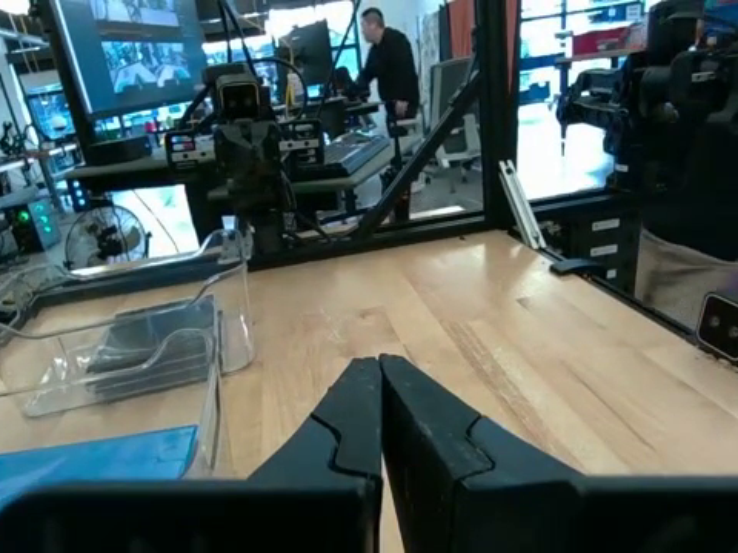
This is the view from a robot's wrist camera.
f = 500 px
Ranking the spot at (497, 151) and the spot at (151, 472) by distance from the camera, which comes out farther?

spot at (497, 151)

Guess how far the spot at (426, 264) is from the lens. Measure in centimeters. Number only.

68.8

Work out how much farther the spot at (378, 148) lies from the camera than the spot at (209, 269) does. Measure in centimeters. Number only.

39.6

